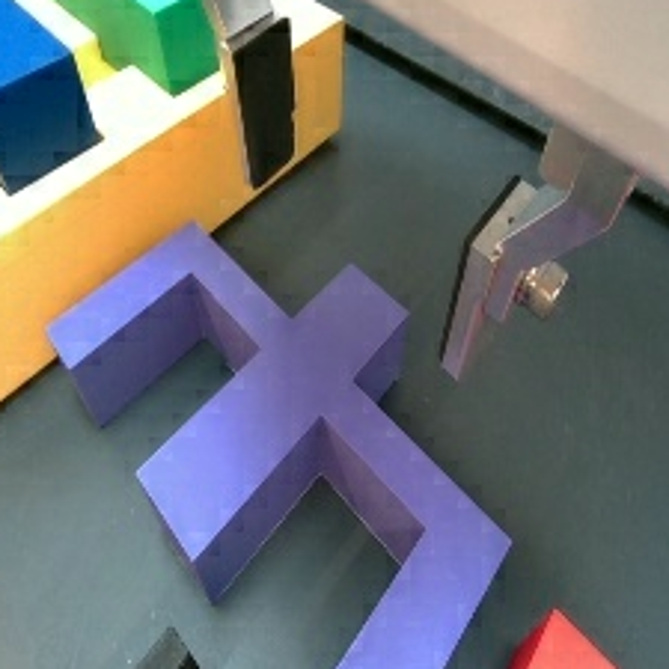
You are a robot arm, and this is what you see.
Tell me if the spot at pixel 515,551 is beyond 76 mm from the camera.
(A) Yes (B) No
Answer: A
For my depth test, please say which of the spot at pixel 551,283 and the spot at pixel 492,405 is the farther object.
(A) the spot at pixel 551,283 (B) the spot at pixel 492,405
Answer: B
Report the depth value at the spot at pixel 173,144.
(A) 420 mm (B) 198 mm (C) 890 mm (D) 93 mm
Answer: B
